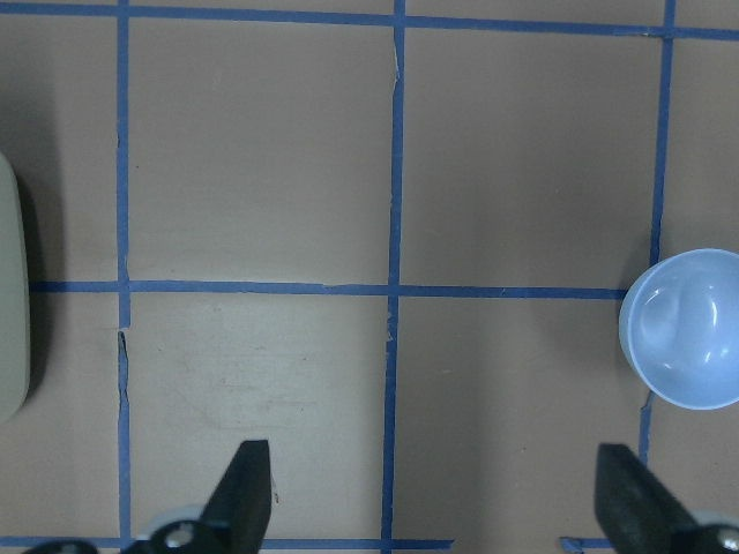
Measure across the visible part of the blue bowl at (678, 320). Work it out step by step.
Physical span ≈ 12.7 cm
Edges: (678, 254), (678, 405)
Apparent span = 405 - 254 = 151 px
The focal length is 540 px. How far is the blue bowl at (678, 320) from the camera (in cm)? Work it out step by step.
Depth = focal length · physical span / apparent span = 540 · 12.7 / 151 = 45.4 cm
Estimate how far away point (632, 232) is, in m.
0.490
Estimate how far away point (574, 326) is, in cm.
49.5
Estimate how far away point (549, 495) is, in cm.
50.6
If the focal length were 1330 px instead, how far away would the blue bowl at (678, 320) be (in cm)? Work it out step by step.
Depth = focal length · physical span / apparent span = 1330 · 12.7 / 151 = 111.9 cm
